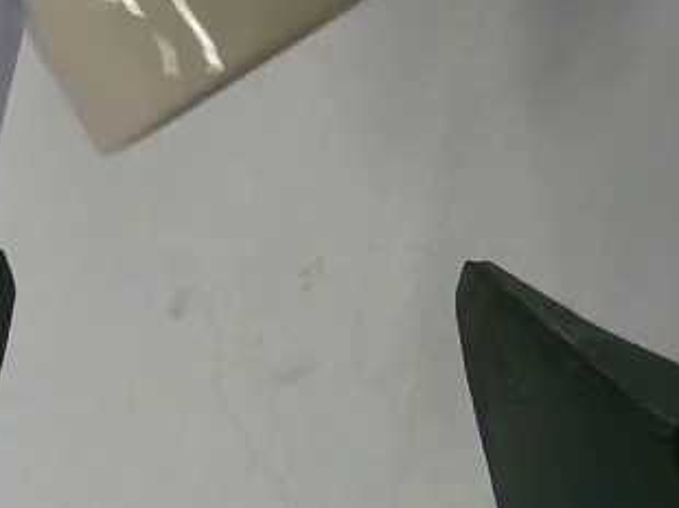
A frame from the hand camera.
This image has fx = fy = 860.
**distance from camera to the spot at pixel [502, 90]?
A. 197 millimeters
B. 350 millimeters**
B.

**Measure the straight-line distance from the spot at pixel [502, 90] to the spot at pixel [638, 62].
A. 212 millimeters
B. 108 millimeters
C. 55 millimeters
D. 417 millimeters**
C.

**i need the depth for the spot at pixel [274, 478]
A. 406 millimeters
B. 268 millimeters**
A.

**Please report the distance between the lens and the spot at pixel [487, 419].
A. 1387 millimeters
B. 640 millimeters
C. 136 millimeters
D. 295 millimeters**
C.

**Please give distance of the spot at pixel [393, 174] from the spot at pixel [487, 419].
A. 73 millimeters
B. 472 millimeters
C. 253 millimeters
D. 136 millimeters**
C.

